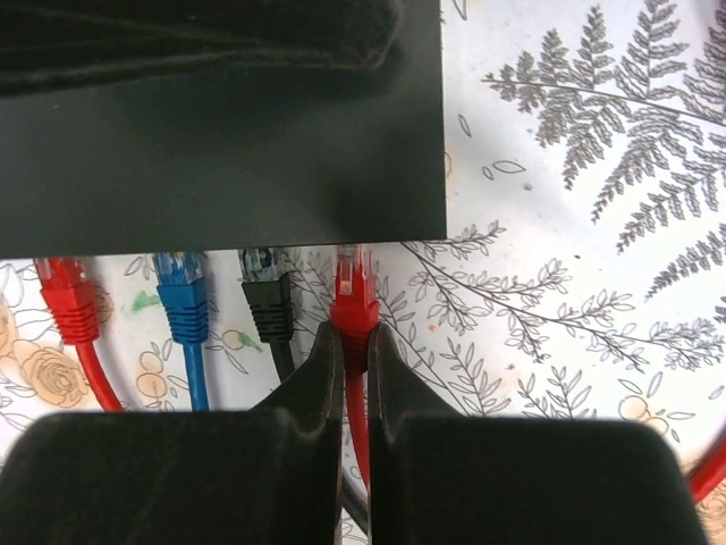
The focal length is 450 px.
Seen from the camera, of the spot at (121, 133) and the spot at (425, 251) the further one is the spot at (425, 251).
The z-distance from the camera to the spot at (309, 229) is 120 mm.
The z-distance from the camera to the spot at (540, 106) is 128 mm.
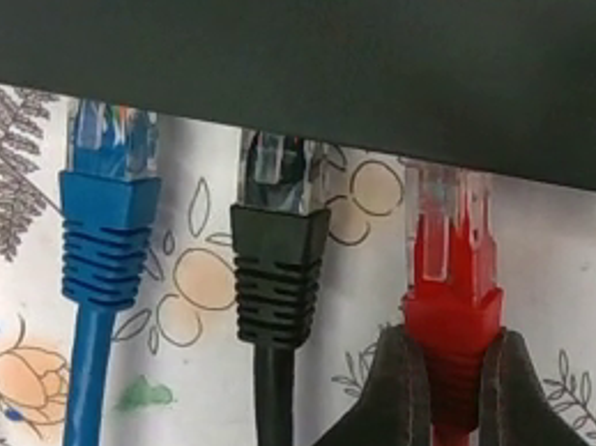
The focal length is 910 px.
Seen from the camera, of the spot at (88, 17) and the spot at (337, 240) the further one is the spot at (337, 240).
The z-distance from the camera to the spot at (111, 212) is 153 mm.
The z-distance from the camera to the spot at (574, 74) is 110 mm.
